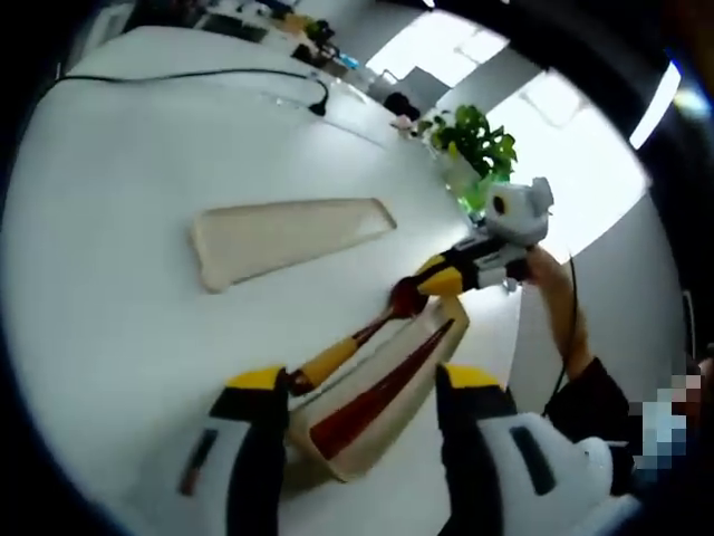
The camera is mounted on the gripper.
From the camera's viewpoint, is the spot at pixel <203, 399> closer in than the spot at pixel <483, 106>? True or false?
true

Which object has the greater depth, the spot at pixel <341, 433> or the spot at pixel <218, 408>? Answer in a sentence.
Between the spot at pixel <341, 433> and the spot at pixel <218, 408>, the more distant from the lens is the spot at pixel <341, 433>.

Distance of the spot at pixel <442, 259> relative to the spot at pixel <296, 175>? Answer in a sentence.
The Euclidean distance from the spot at pixel <296, 175> to the spot at pixel <442, 259> measures 0.185m.

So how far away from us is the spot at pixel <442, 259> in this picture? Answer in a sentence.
From where the picture was taken, the spot at pixel <442, 259> is about 0.256m away.

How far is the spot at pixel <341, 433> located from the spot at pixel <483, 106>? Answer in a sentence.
The actual distance between the spot at pixel <341, 433> and the spot at pixel <483, 106> is close to 2.984m.

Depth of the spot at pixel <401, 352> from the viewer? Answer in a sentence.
The camera sees the spot at pixel <401, 352> at a depth of 0.190m.

